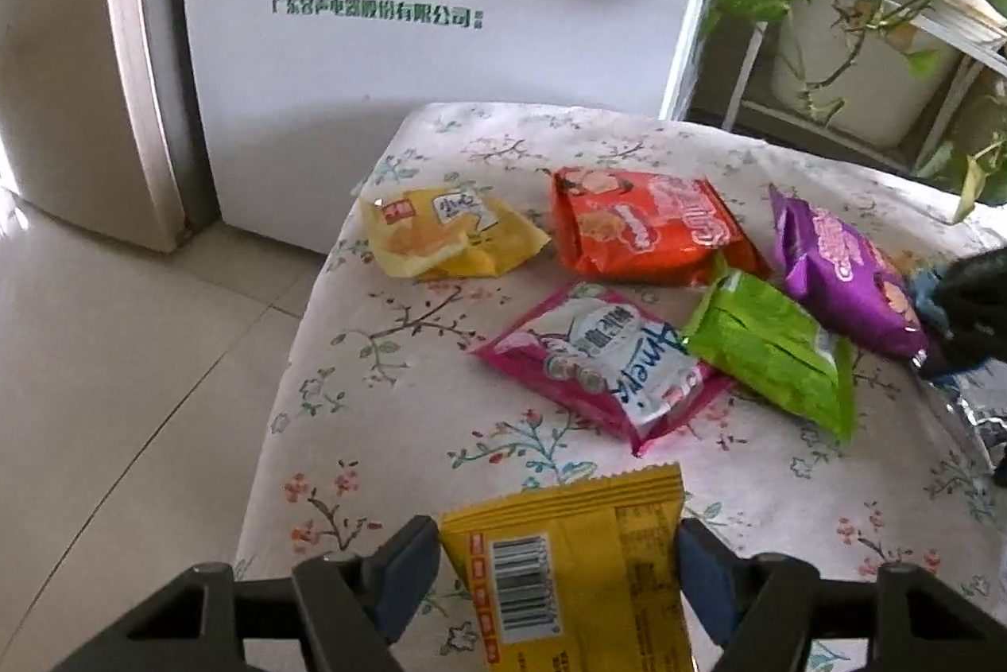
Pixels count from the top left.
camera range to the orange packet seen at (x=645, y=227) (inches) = 10.2
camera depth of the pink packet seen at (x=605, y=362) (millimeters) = 223
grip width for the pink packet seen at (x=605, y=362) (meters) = 0.078
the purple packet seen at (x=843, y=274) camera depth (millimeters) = 255
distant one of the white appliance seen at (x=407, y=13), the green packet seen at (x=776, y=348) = white appliance
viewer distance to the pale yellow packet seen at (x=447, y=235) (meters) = 0.256
